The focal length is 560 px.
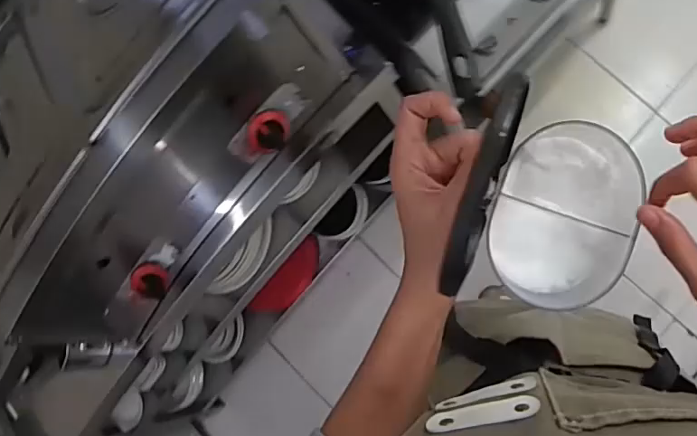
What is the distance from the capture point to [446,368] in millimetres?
508

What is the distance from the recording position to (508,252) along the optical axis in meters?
0.371

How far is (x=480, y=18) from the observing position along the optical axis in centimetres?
70.0

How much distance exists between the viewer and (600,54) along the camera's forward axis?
136.9 cm

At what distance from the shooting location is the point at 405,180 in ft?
1.135

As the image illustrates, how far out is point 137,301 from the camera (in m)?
0.746

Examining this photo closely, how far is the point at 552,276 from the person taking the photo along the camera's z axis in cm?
36.1

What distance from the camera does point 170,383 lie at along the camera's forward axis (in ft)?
3.866

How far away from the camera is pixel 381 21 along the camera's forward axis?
73.8cm
